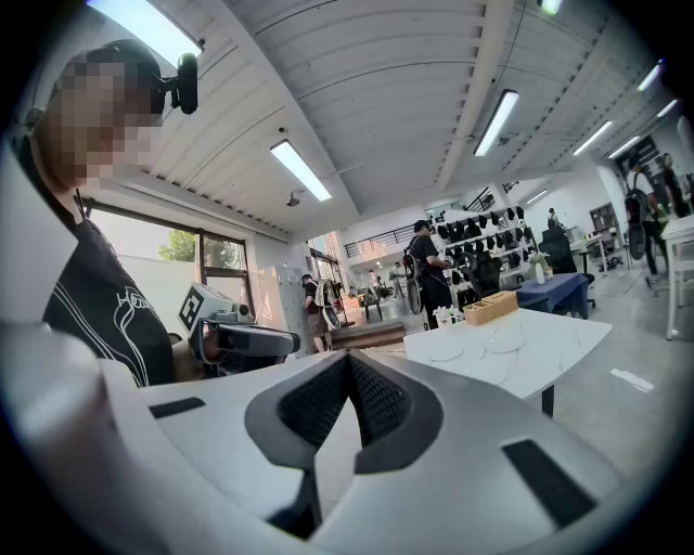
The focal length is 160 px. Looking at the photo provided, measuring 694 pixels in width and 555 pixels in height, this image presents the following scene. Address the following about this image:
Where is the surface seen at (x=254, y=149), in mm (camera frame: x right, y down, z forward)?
(-1133, -1450, 1504)

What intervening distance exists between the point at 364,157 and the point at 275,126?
1367 mm

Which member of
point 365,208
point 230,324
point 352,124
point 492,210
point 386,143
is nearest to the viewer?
point 230,324

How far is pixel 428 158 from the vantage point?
244.1 centimetres

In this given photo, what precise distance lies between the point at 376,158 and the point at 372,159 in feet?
0.234

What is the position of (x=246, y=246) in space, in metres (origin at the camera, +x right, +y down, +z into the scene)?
(-2.108, -0.509, 2.999)

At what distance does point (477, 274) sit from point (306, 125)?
3055mm

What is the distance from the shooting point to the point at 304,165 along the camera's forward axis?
1.628 meters

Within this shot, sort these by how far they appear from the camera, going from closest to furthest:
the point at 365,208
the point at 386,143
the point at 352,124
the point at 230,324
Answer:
the point at 230,324 → the point at 352,124 → the point at 386,143 → the point at 365,208

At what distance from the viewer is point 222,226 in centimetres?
231.5

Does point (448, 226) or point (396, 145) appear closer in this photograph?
point (396, 145)

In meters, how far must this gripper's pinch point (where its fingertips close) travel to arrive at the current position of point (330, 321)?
2.920

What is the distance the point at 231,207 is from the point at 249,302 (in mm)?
1761

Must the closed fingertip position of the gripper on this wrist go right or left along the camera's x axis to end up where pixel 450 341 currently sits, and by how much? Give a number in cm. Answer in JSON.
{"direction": "right", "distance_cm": 48.0}

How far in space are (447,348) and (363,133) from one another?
7.912ft

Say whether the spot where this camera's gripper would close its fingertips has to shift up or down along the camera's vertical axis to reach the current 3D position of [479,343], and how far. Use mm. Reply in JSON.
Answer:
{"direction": "down", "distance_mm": 248}

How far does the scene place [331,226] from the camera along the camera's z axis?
389.1cm

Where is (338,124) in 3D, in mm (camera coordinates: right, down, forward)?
(-131, -1715, 1520)

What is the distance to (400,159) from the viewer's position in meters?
2.393

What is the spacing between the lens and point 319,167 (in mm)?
2176

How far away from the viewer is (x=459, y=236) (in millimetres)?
2754

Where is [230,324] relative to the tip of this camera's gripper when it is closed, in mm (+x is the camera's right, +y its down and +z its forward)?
(-148, 16, 73)

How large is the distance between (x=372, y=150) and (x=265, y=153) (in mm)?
1482

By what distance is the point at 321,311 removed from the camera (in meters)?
2.871

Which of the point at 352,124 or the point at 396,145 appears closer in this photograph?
the point at 352,124

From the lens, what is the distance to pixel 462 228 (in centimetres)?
271.9

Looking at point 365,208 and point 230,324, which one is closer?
point 230,324
